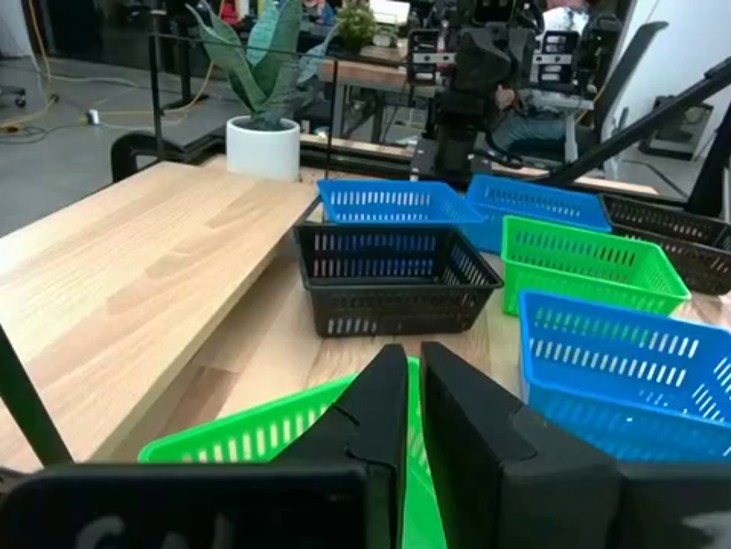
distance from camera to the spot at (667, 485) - 3.5 cm.
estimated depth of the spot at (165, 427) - 29.3 cm.
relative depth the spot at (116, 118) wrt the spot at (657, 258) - 278.7 cm.
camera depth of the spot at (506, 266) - 42.2 cm.
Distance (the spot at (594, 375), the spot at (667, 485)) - 38.4 cm.
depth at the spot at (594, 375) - 38.0 cm.
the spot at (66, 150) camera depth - 277.4 cm.
